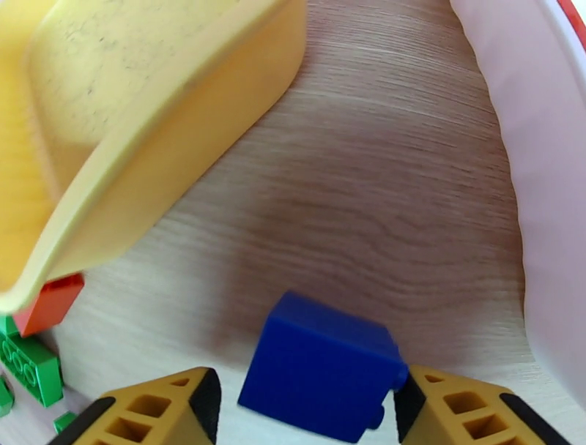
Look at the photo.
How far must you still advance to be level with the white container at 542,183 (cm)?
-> 1.0 centimetres.
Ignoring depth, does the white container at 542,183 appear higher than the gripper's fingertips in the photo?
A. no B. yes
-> B
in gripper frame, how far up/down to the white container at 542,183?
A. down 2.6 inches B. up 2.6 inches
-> B
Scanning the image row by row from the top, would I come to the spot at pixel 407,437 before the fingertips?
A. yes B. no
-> B
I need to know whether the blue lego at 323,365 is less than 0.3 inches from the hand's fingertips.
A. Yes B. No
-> B
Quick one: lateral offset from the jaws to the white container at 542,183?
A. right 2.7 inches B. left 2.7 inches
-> A
